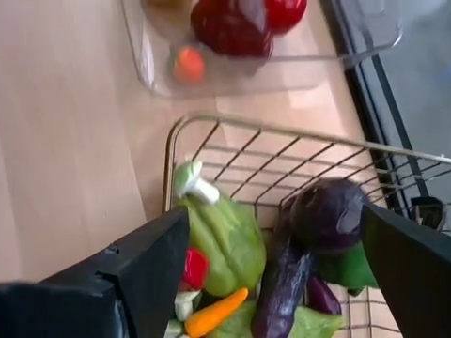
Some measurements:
Input: Sideways move to line up with the carrot at (216, 314), please. [cm]
Output: 3.1 centimetres to the left
Input: Sideways move to line up with the green pepper at (221, 238), please. [cm]
Output: 2.8 centimetres to the left
Input: Sideways move to line up with the eggplant at (325, 216), please. [cm]
Output: 5.3 centimetres to the right
Input: Along the gripper's pointing direction, would the green pepper at (221, 238) lie beyond a 20 centimetres advance? Answer yes or no.
Output: No
Input: what's the forward distance to the carrot at (216, 314) from the fingertips along the gripper's pointing direction
[cm]
Output: About 8.2 centimetres
Input: If the gripper moves 15 centimetres in the direction it points, is it still short of the eggplant at (325, 216), or not? Answer yes or no.
Output: No
